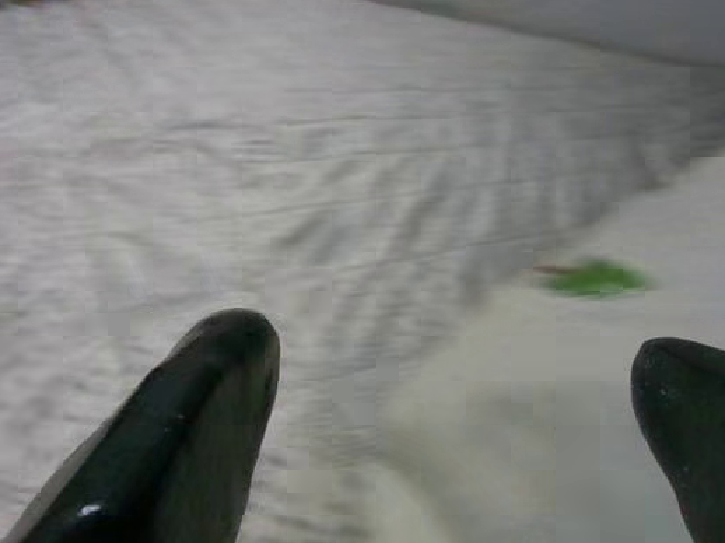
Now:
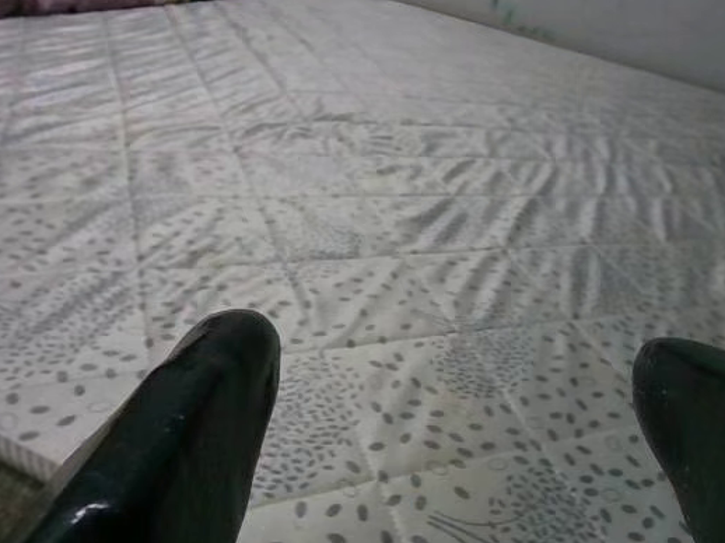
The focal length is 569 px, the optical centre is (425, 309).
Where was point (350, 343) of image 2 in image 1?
hidden
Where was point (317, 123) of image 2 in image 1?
[177, 133]
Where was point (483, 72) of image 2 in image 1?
[379, 55]
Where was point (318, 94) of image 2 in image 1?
[184, 98]
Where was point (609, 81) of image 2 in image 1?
[516, 54]
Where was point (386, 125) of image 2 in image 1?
[262, 127]
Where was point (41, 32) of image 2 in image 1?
out of view
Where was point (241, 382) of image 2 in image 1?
on the gripper
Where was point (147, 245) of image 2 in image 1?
out of view
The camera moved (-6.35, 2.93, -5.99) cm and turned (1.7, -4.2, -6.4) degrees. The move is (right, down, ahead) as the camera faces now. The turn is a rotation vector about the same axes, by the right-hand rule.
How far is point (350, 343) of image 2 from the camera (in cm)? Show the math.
Match in image 1: hidden, so can't triangulate
Depth by eye ~ 36.0 cm
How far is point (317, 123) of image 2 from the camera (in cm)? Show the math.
Match in image 1: (177, 133)
Lens distortion: small
Without the rotation = (177, 133) rotated by (-1.7, 4.2, 6.4) degrees = (246, 133)
Parallax in x = 246 - 317 = -71 px
Pixels from centre = 246 - 425 = -179 px
Depth = (focal length * move right - pixels from centre * move ahead) / parallax = (569 * (-6.35) - (-179) * (-5.99)) / (-71) = (-3613.15 - 1072.21) / (-71) = -4685.36 / (-71) = 66.0 cm
